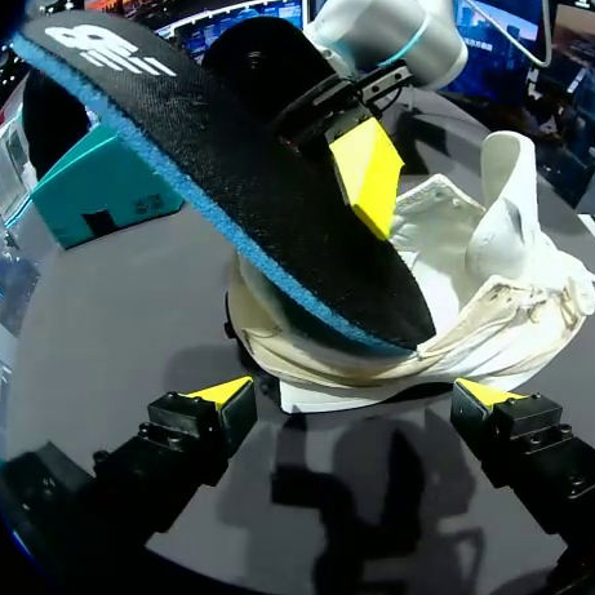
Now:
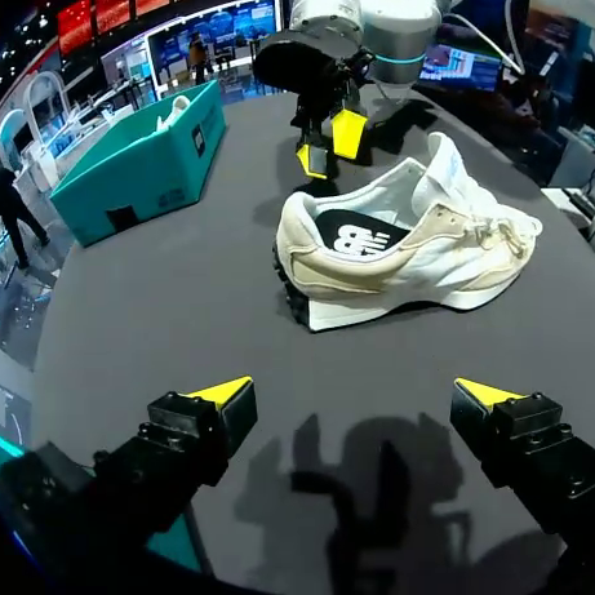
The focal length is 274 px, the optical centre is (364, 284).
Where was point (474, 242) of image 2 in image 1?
[523, 318]
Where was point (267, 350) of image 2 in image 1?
hidden
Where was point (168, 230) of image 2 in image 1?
[142, 244]
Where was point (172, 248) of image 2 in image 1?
[142, 268]
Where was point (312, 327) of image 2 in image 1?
[287, 410]
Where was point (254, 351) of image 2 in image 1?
hidden
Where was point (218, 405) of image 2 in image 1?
on the gripper
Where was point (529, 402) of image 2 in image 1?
on the gripper
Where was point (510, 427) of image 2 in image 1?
on the gripper
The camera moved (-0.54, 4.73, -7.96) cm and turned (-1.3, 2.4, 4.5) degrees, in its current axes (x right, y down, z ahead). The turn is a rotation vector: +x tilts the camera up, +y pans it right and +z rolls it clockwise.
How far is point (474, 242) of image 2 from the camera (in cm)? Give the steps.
In image 1: (523, 318)
Lens distortion: too large to triangulate
Depth by eye: about 23.1 cm
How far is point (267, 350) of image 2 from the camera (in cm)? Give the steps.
In image 1: hidden, so can't triangulate
Depth by eye: about 24.1 cm
